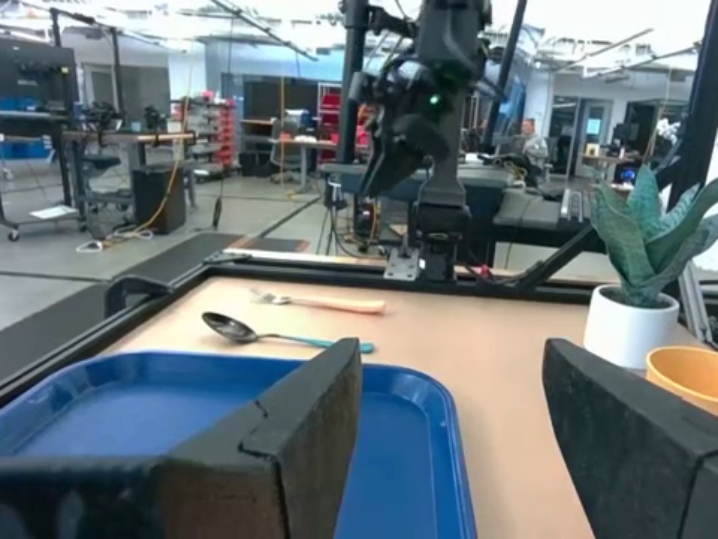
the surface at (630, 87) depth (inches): 180.0
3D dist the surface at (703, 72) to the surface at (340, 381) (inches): 31.3
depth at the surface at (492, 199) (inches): 44.4
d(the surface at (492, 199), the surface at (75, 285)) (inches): 119.6
